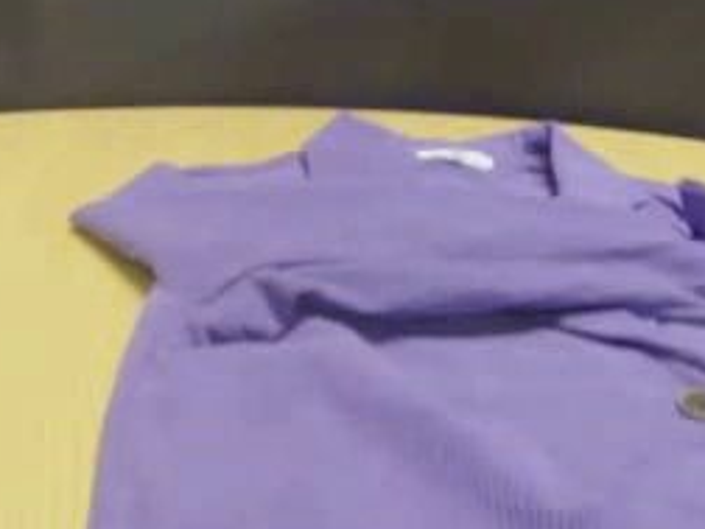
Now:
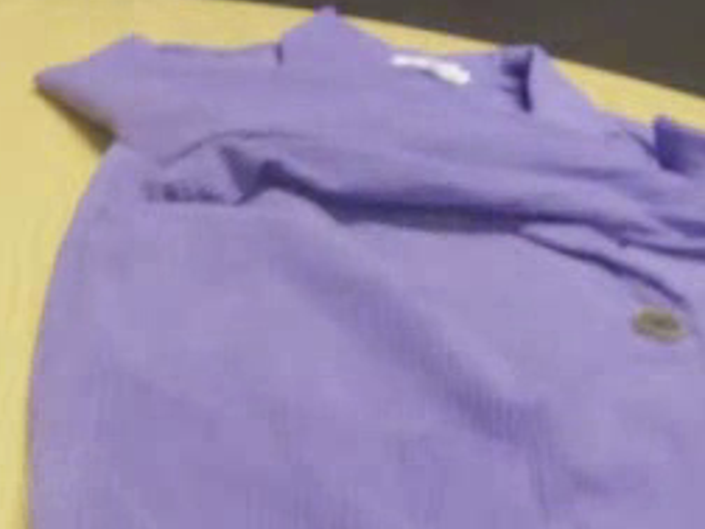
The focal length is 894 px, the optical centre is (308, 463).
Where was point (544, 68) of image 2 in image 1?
[564, 142]
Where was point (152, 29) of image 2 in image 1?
[178, 152]
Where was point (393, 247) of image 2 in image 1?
[433, 361]
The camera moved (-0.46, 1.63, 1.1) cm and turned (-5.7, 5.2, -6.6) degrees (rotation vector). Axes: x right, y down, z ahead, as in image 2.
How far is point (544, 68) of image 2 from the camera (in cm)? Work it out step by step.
In image 1: (564, 142)
Lens distortion: too large to triangulate
Depth ≈ 57.4 cm
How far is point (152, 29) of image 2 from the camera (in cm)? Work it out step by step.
In image 1: (178, 152)
Lens distortion: too large to triangulate
Depth ≈ 58.8 cm
